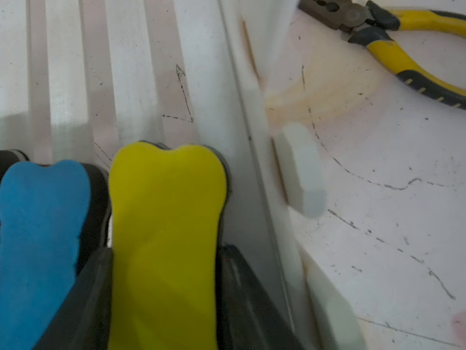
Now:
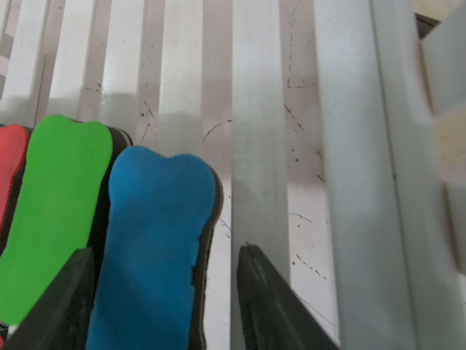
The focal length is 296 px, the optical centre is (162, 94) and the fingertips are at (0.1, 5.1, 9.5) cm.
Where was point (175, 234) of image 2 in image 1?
[58, 237]
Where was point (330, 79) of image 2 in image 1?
[192, 64]
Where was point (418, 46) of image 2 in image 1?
[242, 23]
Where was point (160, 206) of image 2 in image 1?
[45, 214]
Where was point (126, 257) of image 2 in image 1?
[17, 270]
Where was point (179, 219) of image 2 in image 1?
[61, 221]
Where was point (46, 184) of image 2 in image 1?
out of view
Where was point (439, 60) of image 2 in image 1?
[252, 33]
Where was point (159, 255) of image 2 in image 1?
[47, 260]
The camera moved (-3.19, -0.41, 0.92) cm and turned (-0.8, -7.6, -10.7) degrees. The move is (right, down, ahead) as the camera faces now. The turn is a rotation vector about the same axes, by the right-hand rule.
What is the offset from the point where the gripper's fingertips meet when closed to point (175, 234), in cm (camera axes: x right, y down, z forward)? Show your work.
Same point in image 1: (58, 237)
Lens distortion: small
Without the rotation = (58, 237) rotated by (0.8, 7.6, 10.7) degrees = (78, 209)
Disparity in x = 78 - 175 = -97 px
Pixels from centre = 78 - 162 = -84 px
Depth = (focal length * move right - pixels from centre * move ahead) / disparity = (296 * (-3.19) - (-84) * 0.92) / (-97) = (-944.24 - (-77.28)) / (-97) = -866.96 / (-97) = 8.9 cm
Right of the camera: about 0.4 cm
Down from the camera: about 3.9 cm
From the fingertips = (right, down, depth) - fingertips = (0.4, 3.9, 8.9) - (0.1, 5.1, 9.5) = (0.3, -1.2, -0.6) cm
Between the fingers? maybe
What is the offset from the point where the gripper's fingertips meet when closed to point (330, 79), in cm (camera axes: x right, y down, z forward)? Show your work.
Same point in image 1: (192, 64)
Lens distortion: small
Without the rotation = (192, 64) rotated by (0.8, 7.6, 10.7) degrees = (238, 69)
Disparity in x = 238 - 330 = -92 px
Pixels from centre = 238 - 162 = 76 px
Depth = (focal length * move right - pixels from centre * move ahead) / disparity = (296 * (-3.19) - 76 * 0.92) / (-92) = (-944.24 - 69.92) / (-92) = -1014.16 / (-92) = 11.0 cm
Right of the camera = (x - centre x) * depth / focal length = (330 - 162) * 11.0 / 296 = 6.2 cm
Down from the camera = (y - centre y) * depth / focal length = (79 - 94) * 11.0 / 296 = -0.6 cm
From the fingertips = (right, down, depth) - fingertips = (6.2, -0.6, 11.0) - (0.1, 5.1, 9.5) = (6.1, -5.7, 1.5) cm
Between the fingers? no
